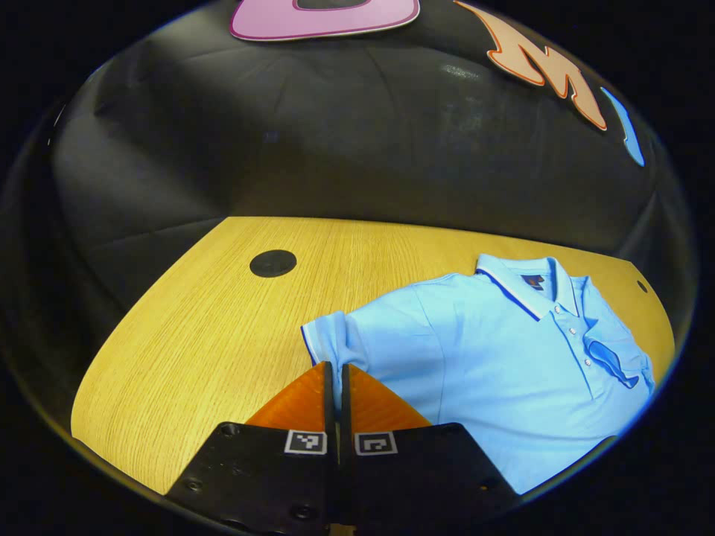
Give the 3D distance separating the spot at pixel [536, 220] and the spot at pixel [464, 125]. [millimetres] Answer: 222 mm
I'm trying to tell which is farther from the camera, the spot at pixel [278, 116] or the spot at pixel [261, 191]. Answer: the spot at pixel [261, 191]
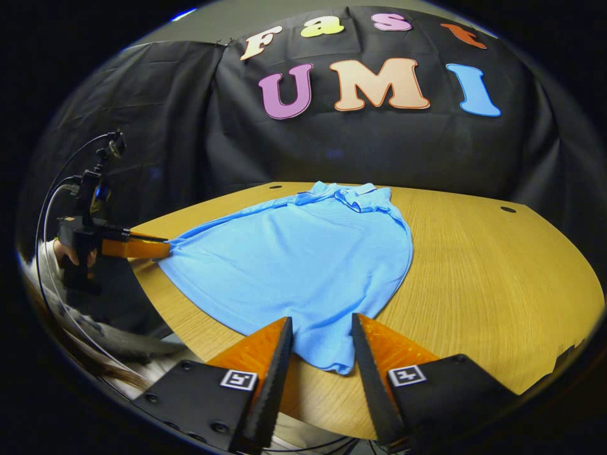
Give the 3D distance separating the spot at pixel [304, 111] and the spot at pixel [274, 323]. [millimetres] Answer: 870 mm
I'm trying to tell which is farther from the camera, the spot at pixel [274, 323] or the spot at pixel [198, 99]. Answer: the spot at pixel [198, 99]
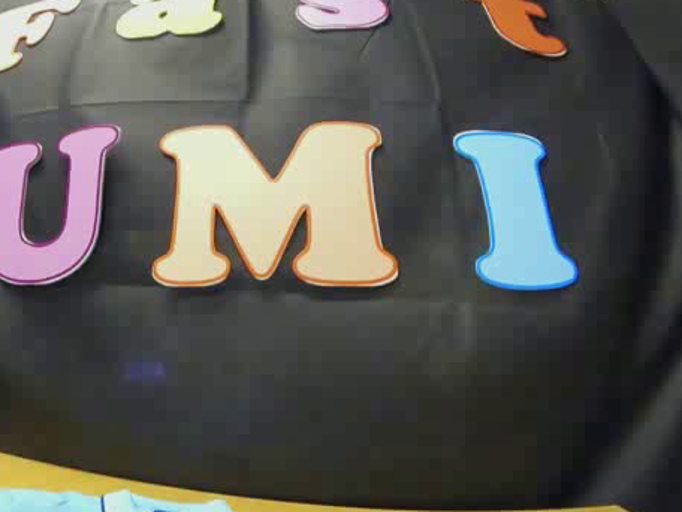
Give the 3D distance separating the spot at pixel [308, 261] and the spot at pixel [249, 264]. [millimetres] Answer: 88 mm
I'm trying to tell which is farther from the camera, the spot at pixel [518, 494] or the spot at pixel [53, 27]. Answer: the spot at pixel [53, 27]
